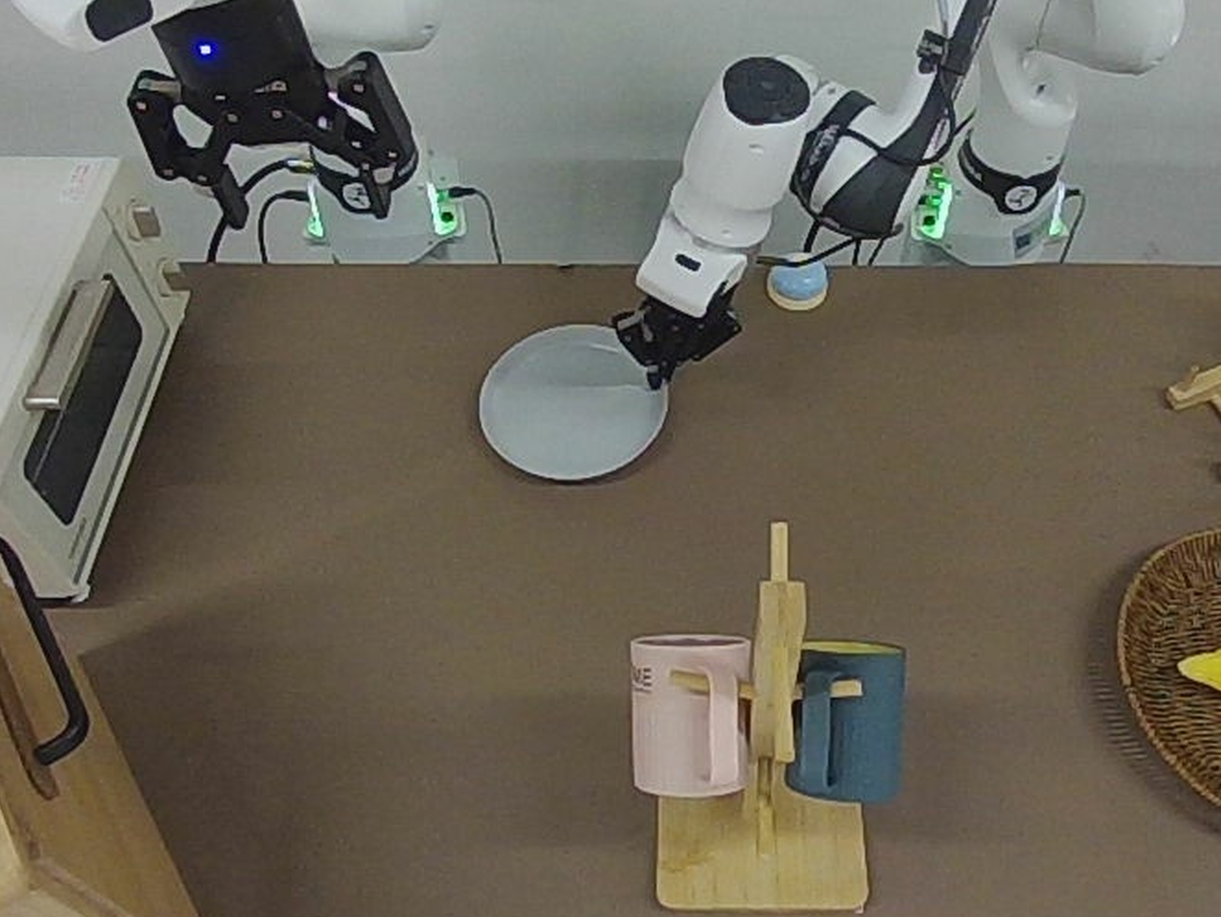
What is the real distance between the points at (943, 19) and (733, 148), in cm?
19.9
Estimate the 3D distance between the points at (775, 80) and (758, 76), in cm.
1.3
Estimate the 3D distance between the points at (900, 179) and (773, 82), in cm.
13.6
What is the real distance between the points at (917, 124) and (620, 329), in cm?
32.1
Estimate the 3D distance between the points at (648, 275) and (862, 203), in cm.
18.6
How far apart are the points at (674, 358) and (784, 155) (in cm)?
27.5
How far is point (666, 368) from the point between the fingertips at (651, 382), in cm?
3.7
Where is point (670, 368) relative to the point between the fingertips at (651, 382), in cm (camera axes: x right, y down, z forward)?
2.0, -1.2, -2.9
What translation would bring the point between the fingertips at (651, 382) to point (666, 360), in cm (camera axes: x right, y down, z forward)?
1.6, -1.9, -3.3
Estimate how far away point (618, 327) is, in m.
1.051
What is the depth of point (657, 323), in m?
1.050
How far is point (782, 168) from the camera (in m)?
0.893
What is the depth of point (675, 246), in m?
0.950
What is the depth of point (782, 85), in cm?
87.2
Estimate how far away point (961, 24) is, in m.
0.889
